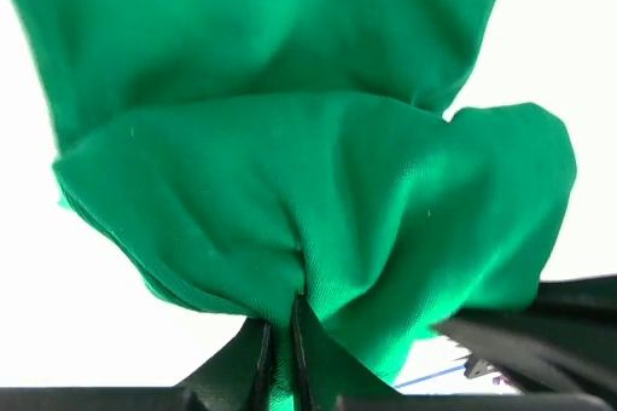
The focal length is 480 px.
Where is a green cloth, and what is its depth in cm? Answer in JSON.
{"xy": [248, 100], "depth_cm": 14.3}
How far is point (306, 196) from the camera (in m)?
0.133
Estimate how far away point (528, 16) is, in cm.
18.6
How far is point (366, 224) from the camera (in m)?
0.137
